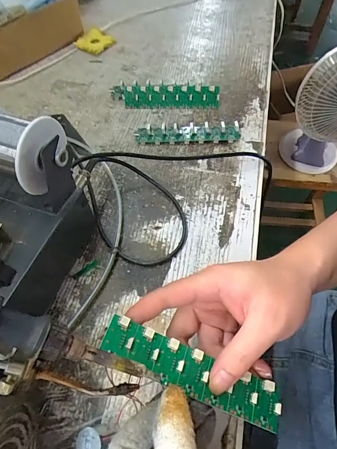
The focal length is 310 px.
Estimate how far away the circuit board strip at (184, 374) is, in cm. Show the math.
Endpoints: (104, 334), (281, 413)
Actual size ≈ 13.9 cm
Apparent size = sqrt((281 - 104)^2 + (413 - 334)^2) = 194 px
Depth = focal length * actual size / apparent size = 310 * 13.9 / 194 = 22.2 cm
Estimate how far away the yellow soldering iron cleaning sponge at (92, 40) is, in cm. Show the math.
Endpoints: (74, 43), (115, 40)
Actual size ≈ 7.5 cm
Apparent size = sqrt((115 - 74)^2 + (43 - 40)^2) = 41 px
Depth = focal length * actual size / apparent size = 310 * 7.5 / 41 = 56.7 cm
